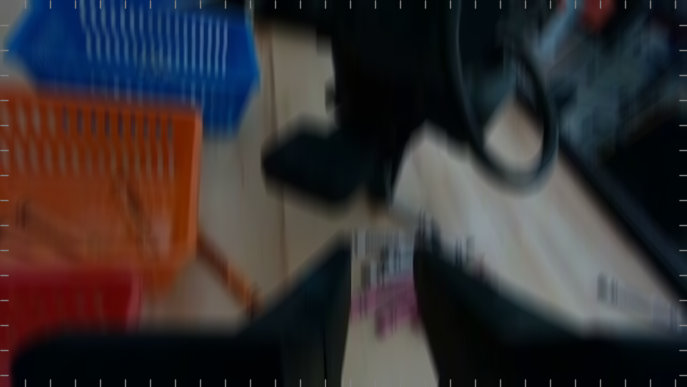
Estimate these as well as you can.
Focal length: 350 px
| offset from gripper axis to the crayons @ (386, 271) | 0.017 m right, 0.085 m down. |
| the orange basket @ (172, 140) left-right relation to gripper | Left. |
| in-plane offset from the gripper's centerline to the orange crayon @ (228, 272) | 0.084 m left, 0.064 m down. |
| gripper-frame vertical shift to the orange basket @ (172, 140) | 0.008 m up. |
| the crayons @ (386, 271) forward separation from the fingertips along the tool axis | 0.122 m. |
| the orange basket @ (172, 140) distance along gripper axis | 0.136 m. |
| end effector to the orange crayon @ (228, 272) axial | 0.087 m. |
